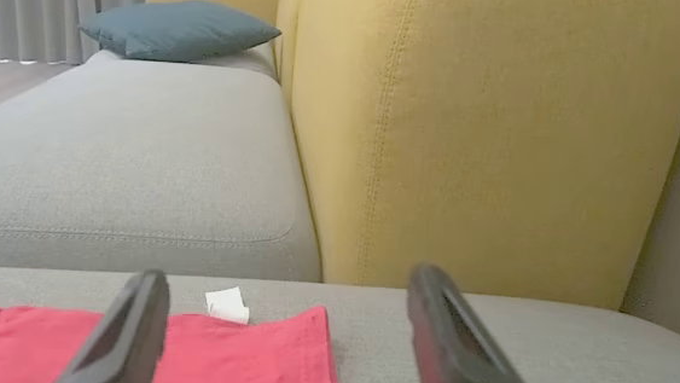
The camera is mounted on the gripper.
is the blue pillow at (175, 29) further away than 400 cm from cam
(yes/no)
no

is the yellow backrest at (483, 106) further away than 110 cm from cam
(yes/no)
no

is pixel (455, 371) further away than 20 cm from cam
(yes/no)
no

